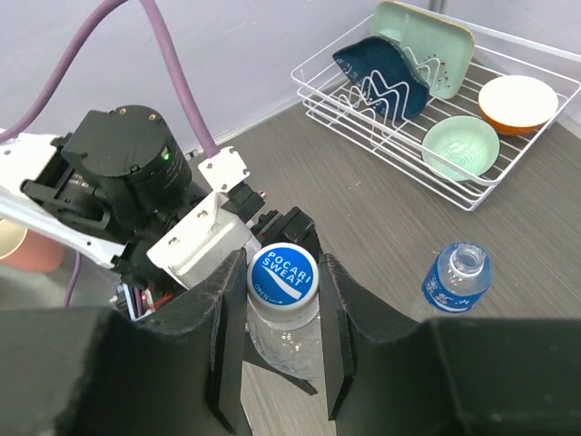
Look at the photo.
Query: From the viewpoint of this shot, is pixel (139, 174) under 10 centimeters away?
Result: no
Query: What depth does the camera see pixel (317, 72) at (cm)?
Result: approximately 79.6 centimeters
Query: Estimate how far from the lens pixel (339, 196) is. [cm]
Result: approximately 64.3 centimeters
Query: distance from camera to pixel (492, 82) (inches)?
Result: approximately 24.0 inches
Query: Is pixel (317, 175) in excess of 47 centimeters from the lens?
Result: yes
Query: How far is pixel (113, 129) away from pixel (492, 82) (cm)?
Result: approximately 62.7 centimeters
